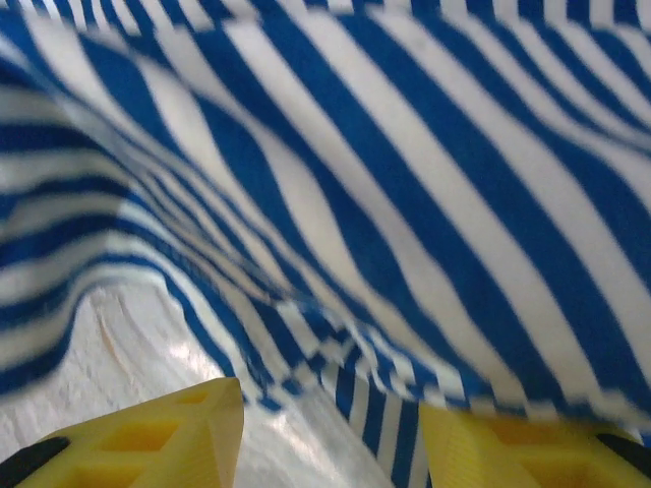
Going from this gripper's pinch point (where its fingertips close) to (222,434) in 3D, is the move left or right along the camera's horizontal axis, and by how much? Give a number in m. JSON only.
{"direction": "left", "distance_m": 0.022}

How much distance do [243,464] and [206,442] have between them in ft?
0.229

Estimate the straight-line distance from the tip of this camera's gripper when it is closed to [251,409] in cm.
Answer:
4.8

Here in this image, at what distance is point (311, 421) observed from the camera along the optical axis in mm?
124

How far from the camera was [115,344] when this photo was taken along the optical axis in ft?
0.478

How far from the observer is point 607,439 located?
61mm

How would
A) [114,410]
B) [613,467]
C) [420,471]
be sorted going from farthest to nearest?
[114,410], [420,471], [613,467]

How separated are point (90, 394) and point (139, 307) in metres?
0.040

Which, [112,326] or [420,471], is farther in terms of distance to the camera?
[112,326]

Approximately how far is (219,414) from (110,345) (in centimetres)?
9.0

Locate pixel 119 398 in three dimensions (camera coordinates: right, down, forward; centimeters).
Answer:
(-7.6, 5.6, 14.4)

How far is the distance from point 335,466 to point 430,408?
53mm

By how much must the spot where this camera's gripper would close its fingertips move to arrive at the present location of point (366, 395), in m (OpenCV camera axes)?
(0.011, 0.009, 0.023)

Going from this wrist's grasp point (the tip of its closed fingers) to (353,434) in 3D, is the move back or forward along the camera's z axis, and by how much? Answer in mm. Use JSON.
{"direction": "forward", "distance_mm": 26}

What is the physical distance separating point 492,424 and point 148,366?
11.9cm

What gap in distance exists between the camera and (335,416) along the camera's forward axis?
0.394 feet

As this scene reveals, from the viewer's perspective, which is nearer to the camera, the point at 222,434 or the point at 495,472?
the point at 495,472

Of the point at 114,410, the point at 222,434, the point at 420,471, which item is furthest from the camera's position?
the point at 114,410

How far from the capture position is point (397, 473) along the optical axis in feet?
0.378

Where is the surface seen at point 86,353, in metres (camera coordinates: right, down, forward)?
(-0.091, 0.041, 0.149)

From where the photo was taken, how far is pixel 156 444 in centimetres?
7.3

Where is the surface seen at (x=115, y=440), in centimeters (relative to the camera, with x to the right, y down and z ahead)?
(-3.6, 3.4, 6.8)

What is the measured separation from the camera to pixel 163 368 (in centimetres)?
14.0

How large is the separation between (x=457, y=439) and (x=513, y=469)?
0.015m

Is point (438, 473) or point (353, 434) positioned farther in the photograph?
point (353, 434)

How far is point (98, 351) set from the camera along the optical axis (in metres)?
0.148

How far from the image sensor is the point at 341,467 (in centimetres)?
12.1
